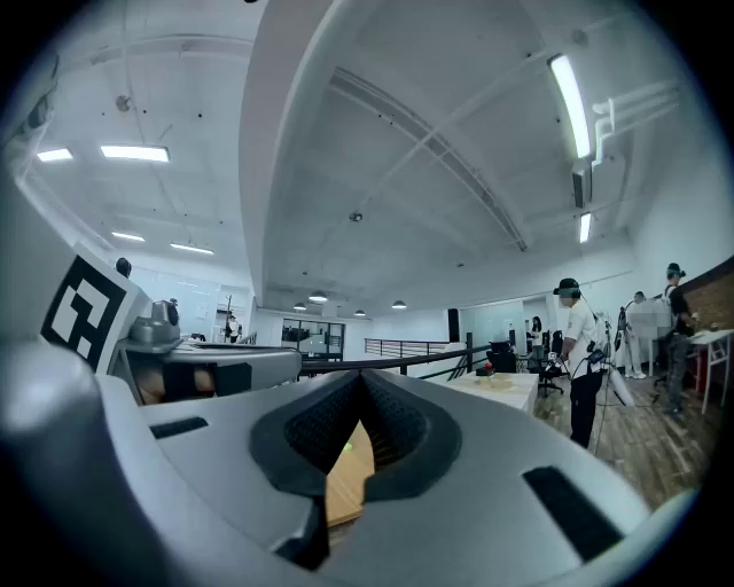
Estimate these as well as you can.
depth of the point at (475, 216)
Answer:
2940mm
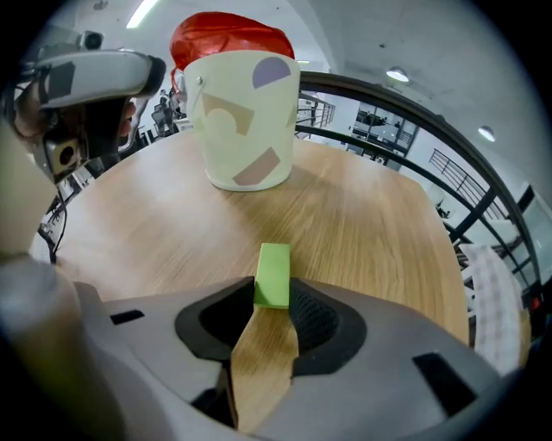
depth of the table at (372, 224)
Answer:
188mm
